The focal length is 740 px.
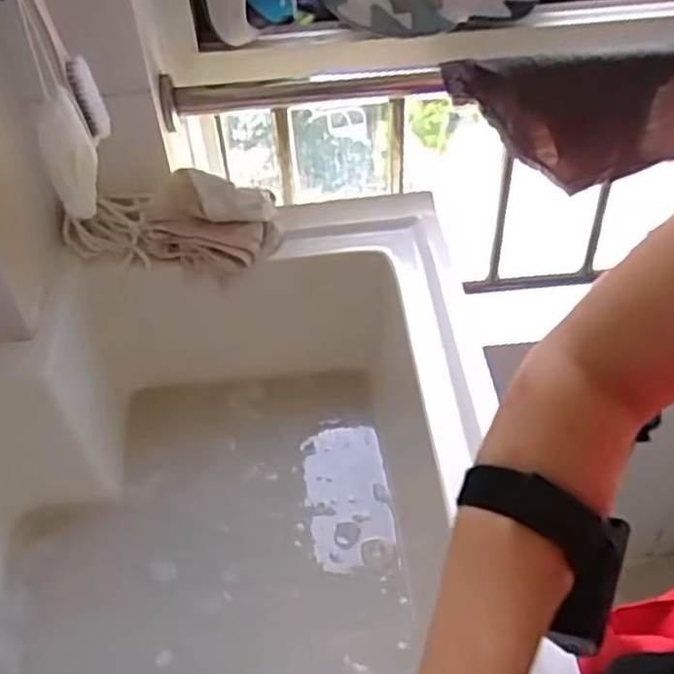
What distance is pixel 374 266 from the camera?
80.6 cm

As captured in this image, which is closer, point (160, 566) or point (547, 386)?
point (547, 386)

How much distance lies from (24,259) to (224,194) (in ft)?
0.666

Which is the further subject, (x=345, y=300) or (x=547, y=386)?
(x=345, y=300)

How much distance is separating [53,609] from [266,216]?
433 millimetres

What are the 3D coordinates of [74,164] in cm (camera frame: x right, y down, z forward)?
(-23.0, -15.0, 64.7)

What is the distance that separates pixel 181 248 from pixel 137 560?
1.044 ft

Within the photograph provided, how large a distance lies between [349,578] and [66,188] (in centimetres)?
43.4

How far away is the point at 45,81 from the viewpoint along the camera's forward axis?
2.009ft

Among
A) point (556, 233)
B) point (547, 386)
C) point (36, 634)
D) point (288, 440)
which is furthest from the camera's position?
point (556, 233)

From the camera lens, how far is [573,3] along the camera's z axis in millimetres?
884

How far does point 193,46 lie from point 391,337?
39.4cm

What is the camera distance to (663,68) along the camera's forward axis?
82.8cm

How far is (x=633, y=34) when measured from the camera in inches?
33.71

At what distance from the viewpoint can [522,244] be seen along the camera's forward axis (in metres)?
1.082

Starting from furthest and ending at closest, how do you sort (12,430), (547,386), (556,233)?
(556,233) → (12,430) → (547,386)

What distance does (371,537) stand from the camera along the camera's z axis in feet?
2.300

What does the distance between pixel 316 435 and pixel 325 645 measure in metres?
0.224

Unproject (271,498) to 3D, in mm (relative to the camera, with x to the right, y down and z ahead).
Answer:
(-67, 165, 751)

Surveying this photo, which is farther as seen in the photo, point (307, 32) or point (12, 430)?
point (307, 32)

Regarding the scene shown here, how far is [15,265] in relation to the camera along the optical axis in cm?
68.1

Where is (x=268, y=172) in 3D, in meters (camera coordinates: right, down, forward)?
(-0.100, -0.238, 1.078)

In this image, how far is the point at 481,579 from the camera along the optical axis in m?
0.329
